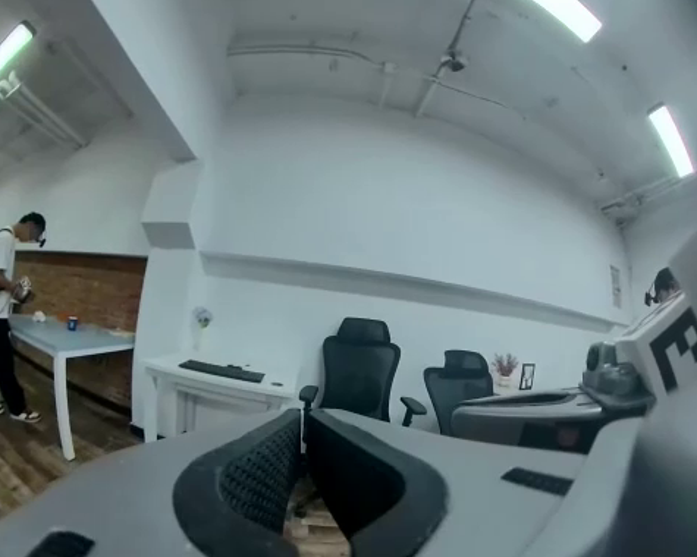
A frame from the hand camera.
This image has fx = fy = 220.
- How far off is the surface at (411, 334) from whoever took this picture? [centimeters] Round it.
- Roughly 163 centimeters.
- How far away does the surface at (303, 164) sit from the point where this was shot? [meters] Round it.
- Roughly 1.58 meters.
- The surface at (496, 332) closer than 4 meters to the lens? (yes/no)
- Yes.
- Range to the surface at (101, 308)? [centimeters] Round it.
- Roughly 120 centimeters.
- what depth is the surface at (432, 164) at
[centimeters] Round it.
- Roughly 181 centimeters.
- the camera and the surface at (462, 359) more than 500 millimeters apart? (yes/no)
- Yes.
